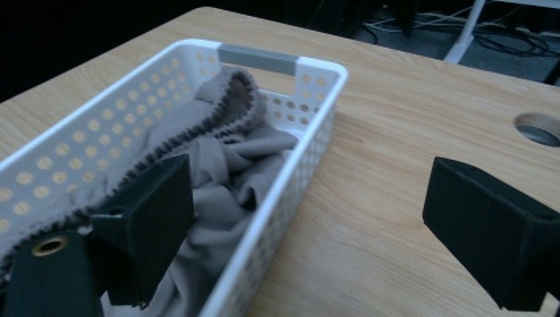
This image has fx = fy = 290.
> Please report the distance between the lens and the grey handle near (258, 58). [metres] Return JSON.
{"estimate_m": 0.254}
> Please identify which of the spot at pixel (535, 126) and the bare worktop near (390, 172) is nearest the camera. Return JSON.
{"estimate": "bare worktop near (390, 172)"}
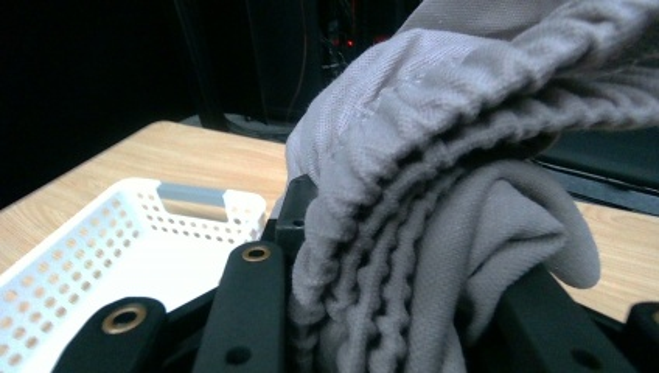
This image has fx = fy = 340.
> Please report the distance between the lens and the cloth near (435, 177). [metres] Return JSON.
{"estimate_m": 0.063}
> Please identify which of the spot at pixel (159, 159) and the spot at pixel (106, 104) is nearest the camera. Return JSON.
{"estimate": "spot at pixel (159, 159)"}
